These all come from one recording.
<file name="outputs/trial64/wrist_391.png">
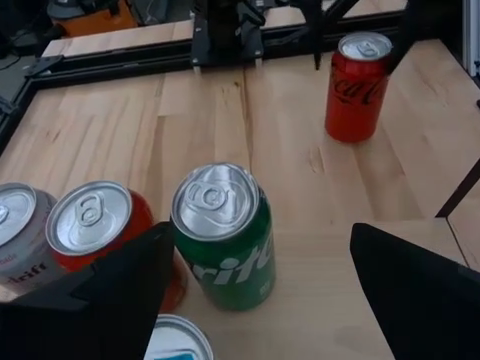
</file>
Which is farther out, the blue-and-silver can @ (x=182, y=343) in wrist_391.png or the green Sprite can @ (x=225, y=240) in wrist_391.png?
The green Sprite can.
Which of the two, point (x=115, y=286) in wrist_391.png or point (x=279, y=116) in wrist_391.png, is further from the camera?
Point (x=279, y=116) in wrist_391.png.
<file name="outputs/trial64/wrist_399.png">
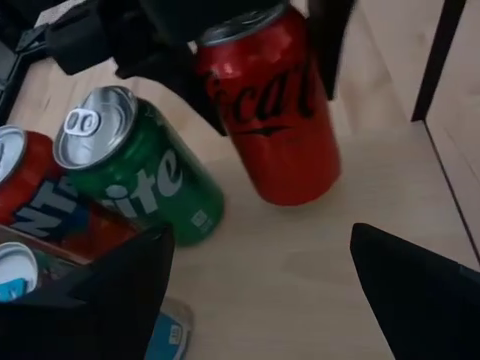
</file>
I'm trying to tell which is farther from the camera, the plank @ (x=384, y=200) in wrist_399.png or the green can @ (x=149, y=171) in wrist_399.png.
The plank.
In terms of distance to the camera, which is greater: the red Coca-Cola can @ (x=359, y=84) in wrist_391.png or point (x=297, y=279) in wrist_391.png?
The red Coca-Cola can @ (x=359, y=84) in wrist_391.png.
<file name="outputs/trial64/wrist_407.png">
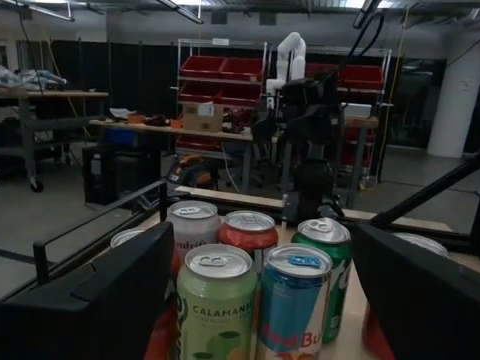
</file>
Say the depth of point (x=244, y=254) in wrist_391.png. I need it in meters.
0.188 m.
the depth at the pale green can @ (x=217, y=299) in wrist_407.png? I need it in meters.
0.243 m.
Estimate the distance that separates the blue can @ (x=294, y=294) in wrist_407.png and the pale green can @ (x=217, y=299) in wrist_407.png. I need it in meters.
0.058 m.
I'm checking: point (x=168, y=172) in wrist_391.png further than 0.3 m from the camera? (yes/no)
Yes.
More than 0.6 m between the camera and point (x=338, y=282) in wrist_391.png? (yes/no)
No.
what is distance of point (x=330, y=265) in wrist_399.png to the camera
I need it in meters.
0.219 m.
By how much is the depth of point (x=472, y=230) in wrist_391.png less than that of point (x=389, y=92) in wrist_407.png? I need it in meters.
3.604 m.
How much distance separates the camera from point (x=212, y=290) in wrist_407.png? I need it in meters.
0.244 m.
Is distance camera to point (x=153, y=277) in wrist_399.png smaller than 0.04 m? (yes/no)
No.
